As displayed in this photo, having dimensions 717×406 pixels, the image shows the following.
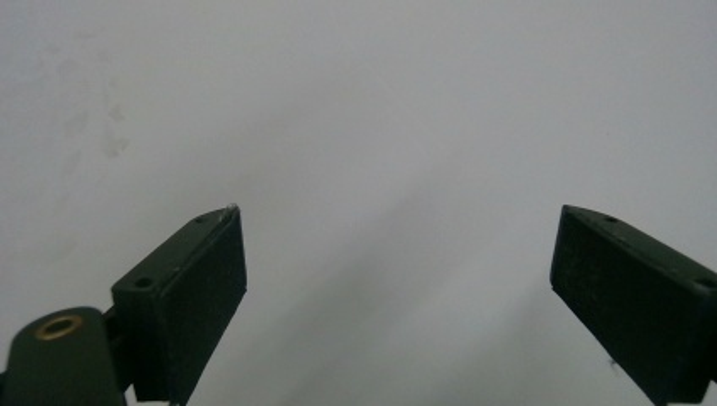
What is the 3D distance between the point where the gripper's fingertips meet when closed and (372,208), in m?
0.056

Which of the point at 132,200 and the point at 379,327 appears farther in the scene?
the point at 132,200

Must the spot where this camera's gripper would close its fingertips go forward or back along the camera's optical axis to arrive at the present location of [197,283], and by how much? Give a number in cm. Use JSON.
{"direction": "back", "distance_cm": 4.0}

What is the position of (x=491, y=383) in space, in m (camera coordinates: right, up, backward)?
(0.050, -0.068, -0.137)

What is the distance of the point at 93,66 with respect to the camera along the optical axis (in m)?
0.212

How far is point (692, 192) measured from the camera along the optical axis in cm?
16.8

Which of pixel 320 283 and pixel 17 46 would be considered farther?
pixel 17 46

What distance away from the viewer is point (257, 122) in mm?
192

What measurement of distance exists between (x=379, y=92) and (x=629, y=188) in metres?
0.130

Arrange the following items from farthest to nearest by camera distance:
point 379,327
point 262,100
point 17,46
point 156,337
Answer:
point 17,46 > point 262,100 > point 379,327 > point 156,337

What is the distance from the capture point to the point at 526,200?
0.169 meters

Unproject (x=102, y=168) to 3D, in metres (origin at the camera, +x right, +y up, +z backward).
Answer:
(-0.129, 0.018, -0.183)

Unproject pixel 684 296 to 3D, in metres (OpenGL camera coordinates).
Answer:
(0.056, -0.016, -0.063)

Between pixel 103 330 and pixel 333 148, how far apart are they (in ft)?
0.442

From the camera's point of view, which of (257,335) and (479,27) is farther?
(479,27)

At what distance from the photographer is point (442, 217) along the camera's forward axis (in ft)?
0.546

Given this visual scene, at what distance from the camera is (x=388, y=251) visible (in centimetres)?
16.0

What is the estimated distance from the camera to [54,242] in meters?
0.167

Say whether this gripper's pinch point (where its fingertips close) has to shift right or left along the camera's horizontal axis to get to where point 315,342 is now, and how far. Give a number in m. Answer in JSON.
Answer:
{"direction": "left", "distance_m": 0.027}

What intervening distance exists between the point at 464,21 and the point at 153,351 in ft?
0.748

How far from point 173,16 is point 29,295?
17.4cm

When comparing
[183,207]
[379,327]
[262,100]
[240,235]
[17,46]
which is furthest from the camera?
[17,46]

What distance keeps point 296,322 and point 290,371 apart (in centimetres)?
1.8

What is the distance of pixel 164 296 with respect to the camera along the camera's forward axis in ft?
0.208

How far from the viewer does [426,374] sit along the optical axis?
0.139 meters

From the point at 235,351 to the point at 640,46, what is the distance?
26.2 cm

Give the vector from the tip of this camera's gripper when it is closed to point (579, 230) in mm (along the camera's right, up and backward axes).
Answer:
(43, 1, 27)
